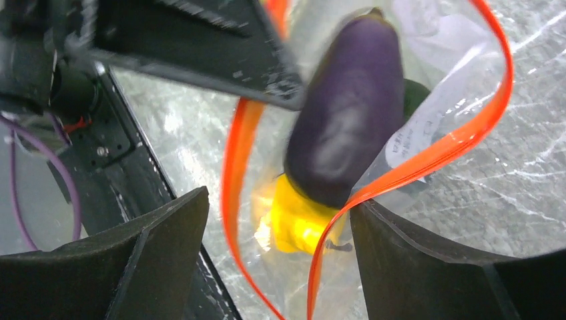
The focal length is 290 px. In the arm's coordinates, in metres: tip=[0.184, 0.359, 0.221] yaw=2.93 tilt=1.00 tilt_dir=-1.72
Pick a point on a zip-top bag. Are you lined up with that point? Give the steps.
Zip-top bag: pixel (434, 73)
Going straight down, the gripper lands at: (300, 194)
Offset right in the image ≈ 0.166 m
Offset up in the image ≈ 0.148 m
Image right, in the arm's axes = (cos(yaw), sin(yaw)) = (cos(2.93), sin(2.93)) = (-0.978, 0.210)
Image up, in the arm's axes = (-sin(yaw), cos(yaw)) = (-0.210, -0.978)
Move = offset right × image right + offset up × image up = 0.166 × (-0.978, 0.210) + 0.148 × (-0.210, -0.978) = (-0.193, -0.110) m
New position = tip + move = (0.184, 0.359) + (-0.193, -0.110) = (-0.009, 0.249) m
Distance to move = √((-0.193)² + (-0.110)²) = 0.222 m
Lined up (within 0.02 m)? 0.222 ≥ 0.02, so no
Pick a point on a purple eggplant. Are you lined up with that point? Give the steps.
Purple eggplant: pixel (347, 120)
Going straight down, the gripper lands at: (300, 194)
Offset right in the image ≈ 0.039 m
Offset up in the image ≈ 0.046 m
Image right, in the arm's axes = (cos(yaw), sin(yaw)) = (cos(2.93), sin(2.93)) = (-0.978, 0.210)
Image up, in the arm's axes = (-sin(yaw), cos(yaw)) = (-0.210, -0.978)
Move = offset right × image right + offset up × image up = 0.039 × (-0.978, 0.210) + 0.046 × (-0.210, -0.978) = (-0.048, -0.037) m
New position = tip + move = (0.184, 0.359) + (-0.048, -0.037) = (0.136, 0.322) m
Distance to move = √((-0.048)² + (-0.037)²) = 0.061 m
Lined up (within 0.02 m)? 0.061 ≥ 0.02, so no
